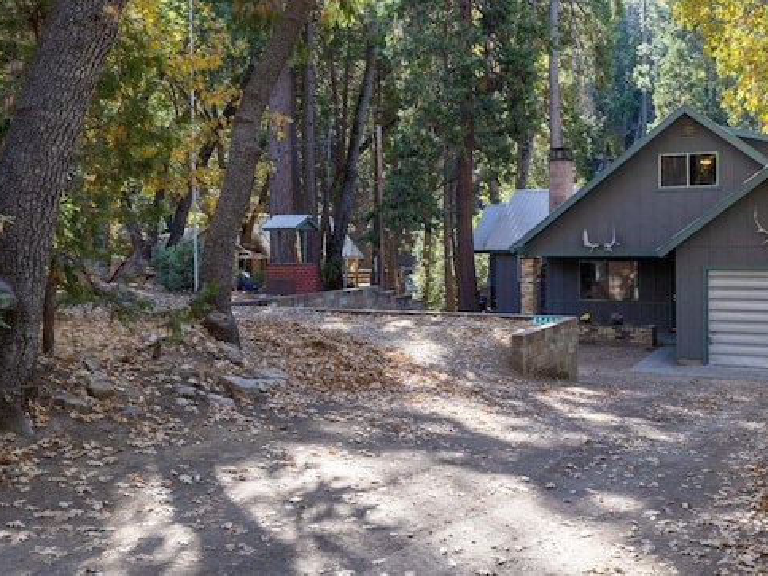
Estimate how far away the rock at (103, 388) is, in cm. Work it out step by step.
Edges: (86, 388), (115, 388)
Physical span ≈ 25.3 cm
Span in the image = 115 - 86 = 29 px
Focal length ≈ 790 px
Distance = focal length * physical span / span in the image = 790 * 25.3 / 29 = 689.2 cm
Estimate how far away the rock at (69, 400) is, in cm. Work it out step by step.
Edges: (50, 396), (88, 407)
Physical span ≈ 32.4 cm
Span in the image = sqrt((88 - 50)^2 + (407 - 396)^2) = 40 px
Distance = focal length * physical span / span in the image = 790 * 32.4 / 40 = 639.9 cm
